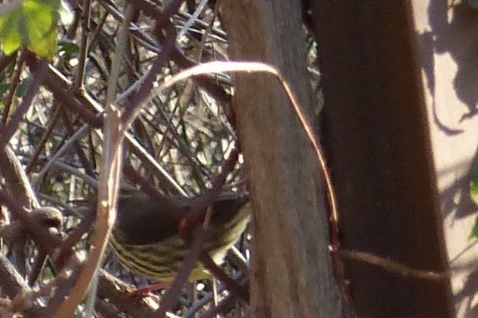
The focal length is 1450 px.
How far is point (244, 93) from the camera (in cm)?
41.1
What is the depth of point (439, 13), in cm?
39.7
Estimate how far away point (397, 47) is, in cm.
39.9
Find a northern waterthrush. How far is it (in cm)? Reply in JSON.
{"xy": [168, 233], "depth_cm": 89.3}
